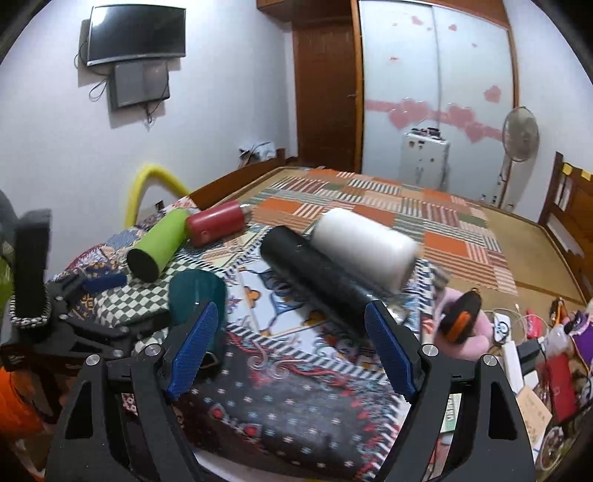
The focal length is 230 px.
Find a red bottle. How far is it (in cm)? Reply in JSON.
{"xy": [215, 223], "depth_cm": 40.0}
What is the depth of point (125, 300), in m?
0.29
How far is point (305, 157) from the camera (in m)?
2.91
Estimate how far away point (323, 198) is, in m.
1.04
